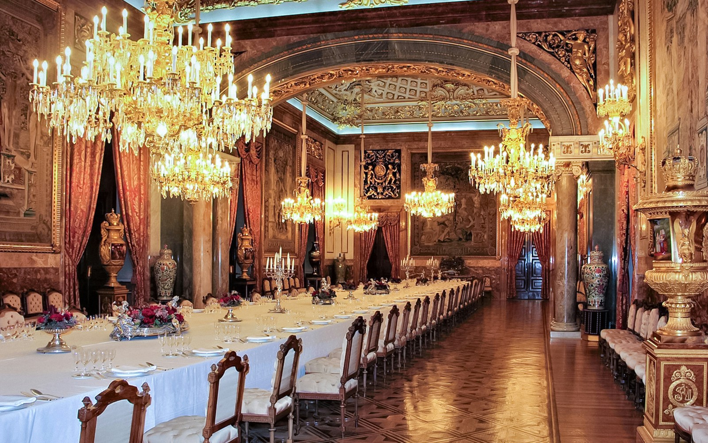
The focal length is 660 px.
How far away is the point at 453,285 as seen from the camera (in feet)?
48.4

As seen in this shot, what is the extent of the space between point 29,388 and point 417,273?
1800 cm

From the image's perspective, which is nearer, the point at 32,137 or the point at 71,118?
the point at 71,118

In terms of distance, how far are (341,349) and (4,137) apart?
4.99 metres

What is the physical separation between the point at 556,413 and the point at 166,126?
4365 mm

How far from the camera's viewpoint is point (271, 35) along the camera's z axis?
38.0 feet

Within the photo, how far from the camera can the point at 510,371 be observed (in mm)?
8219

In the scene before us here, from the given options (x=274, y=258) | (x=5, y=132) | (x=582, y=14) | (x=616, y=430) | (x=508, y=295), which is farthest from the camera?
(x=508, y=295)

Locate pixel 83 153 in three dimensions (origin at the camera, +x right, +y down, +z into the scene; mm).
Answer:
(-3910, -983, 9508)

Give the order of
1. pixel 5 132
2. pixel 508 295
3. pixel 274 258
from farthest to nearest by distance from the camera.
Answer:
pixel 508 295 > pixel 274 258 > pixel 5 132

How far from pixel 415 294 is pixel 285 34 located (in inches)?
199

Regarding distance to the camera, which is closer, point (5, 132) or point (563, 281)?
point (5, 132)

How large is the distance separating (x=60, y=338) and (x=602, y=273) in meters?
8.46

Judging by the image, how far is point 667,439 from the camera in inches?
182

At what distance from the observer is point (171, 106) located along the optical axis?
18.9 ft

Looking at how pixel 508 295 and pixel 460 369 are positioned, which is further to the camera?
pixel 508 295

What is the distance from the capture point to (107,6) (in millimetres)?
10094

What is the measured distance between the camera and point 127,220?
10469mm

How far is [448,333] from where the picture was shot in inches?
478

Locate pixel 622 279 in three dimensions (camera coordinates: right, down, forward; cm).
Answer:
(402, 87, 982)

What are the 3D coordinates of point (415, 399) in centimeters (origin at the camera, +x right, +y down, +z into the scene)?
(61, 178, 658)

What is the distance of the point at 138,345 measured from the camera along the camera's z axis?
15.1ft

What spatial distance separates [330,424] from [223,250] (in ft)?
26.9
